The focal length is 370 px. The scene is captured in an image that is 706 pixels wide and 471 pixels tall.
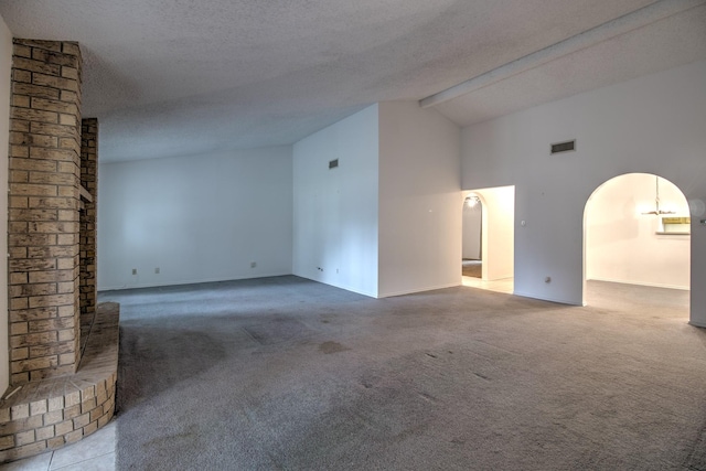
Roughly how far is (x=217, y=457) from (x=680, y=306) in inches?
270

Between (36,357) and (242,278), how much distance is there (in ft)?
20.8

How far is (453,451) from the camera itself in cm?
211

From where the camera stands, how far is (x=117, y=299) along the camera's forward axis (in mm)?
6473

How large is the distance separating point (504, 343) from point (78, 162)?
425 centimetres

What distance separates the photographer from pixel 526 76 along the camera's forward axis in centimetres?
551

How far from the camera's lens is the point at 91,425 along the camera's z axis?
2.31m

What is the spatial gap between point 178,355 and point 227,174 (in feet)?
18.5

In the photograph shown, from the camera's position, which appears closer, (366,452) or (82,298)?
(366,452)

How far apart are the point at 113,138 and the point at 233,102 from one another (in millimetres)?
2157

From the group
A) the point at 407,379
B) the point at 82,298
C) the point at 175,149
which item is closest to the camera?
the point at 407,379

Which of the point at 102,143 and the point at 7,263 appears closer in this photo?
the point at 7,263

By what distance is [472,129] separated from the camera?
7348 mm

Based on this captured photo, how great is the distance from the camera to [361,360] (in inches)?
139

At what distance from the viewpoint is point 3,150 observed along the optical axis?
7.53 feet

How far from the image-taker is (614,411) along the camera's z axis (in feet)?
8.34

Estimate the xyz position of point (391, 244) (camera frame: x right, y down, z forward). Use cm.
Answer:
(67, 15, 655)

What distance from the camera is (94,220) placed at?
15.5ft

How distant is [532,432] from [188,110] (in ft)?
16.3

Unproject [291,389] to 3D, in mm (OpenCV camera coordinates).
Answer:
(-478, 1205, 2914)

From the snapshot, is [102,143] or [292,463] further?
[102,143]

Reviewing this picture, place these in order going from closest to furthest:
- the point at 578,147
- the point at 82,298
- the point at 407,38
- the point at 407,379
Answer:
the point at 407,379, the point at 407,38, the point at 82,298, the point at 578,147

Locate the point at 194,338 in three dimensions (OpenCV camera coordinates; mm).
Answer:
(-1806, 1170, 4262)
